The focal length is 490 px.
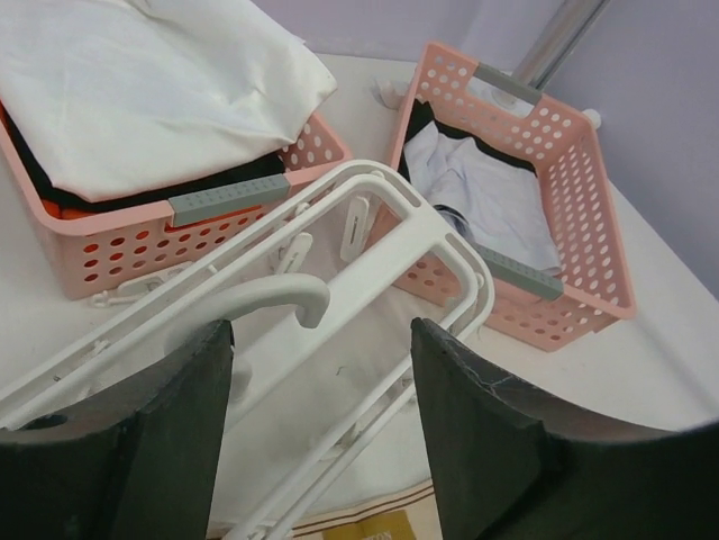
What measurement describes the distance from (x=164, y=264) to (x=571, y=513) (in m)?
0.305

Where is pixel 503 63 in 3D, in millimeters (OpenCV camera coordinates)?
(218, -314, 754)

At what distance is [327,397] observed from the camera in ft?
1.077

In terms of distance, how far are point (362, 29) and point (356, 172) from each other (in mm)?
347

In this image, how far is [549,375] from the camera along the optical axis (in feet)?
1.393

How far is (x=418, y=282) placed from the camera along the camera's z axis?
1.284 feet

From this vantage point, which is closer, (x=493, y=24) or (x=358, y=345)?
(x=358, y=345)

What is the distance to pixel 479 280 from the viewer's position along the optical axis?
0.320 meters

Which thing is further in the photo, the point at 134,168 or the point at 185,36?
the point at 185,36

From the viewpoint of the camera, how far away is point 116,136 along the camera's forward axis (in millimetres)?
298

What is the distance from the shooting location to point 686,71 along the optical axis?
640 mm

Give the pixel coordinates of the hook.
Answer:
[270,295]

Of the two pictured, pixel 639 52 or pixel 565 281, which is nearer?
pixel 565 281

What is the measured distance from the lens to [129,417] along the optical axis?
2.84 inches

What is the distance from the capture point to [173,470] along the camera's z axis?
0.088m

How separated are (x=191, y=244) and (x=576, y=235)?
0.364m

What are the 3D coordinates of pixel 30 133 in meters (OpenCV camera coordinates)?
(-0.195, -0.081, 0.273)

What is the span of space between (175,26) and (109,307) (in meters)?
0.252
